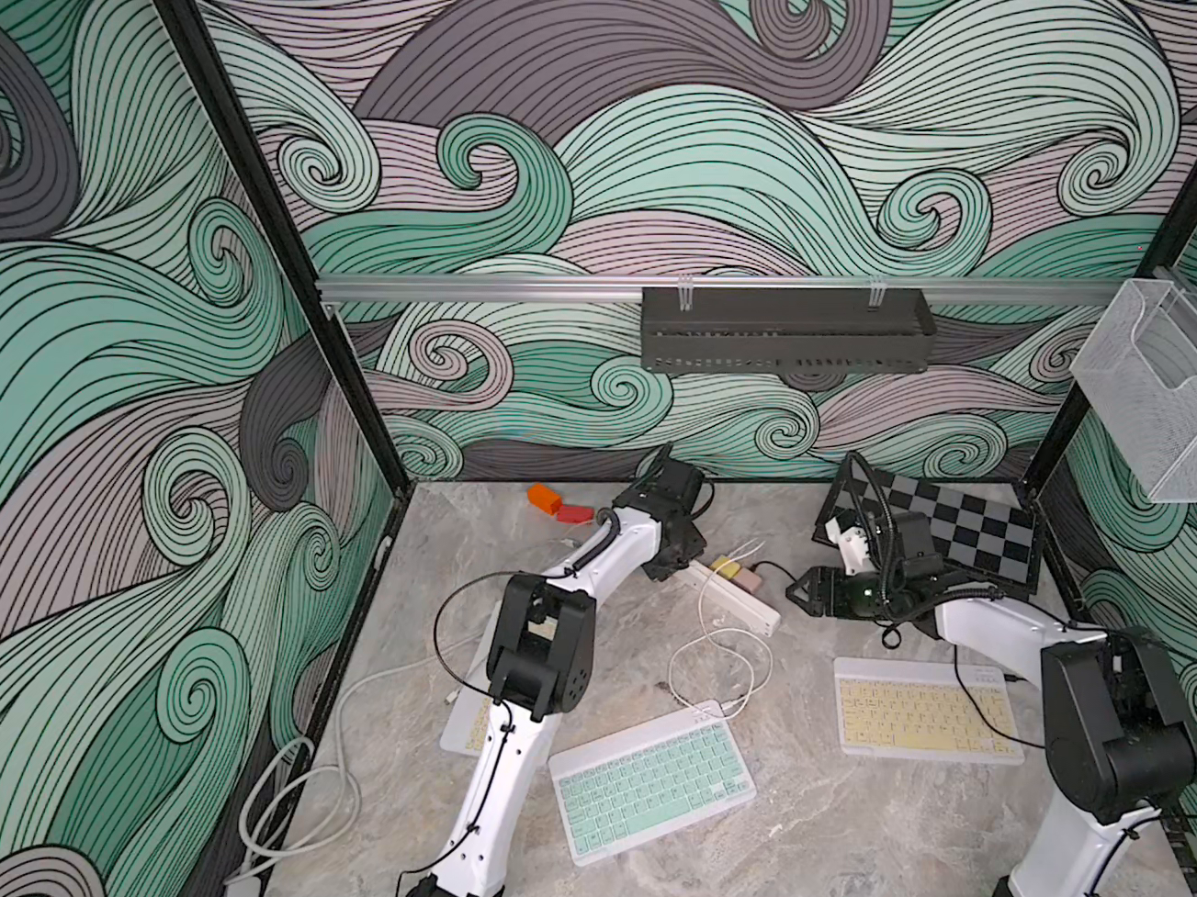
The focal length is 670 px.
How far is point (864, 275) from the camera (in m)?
0.975
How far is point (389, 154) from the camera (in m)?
0.847
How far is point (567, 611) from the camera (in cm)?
65.1
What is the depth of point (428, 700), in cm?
95.9
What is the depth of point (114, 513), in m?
0.655
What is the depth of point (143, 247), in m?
0.693
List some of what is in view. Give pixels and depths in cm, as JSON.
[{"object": "white power strip cord", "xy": [242, 893], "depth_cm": 79.4}, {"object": "black checkered board", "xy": [989, 535], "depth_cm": 110.9}]
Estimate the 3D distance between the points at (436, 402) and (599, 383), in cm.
29.5
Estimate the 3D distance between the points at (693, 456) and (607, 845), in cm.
68.0
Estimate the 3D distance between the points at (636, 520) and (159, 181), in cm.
62.6
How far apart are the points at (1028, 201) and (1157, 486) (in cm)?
41.3
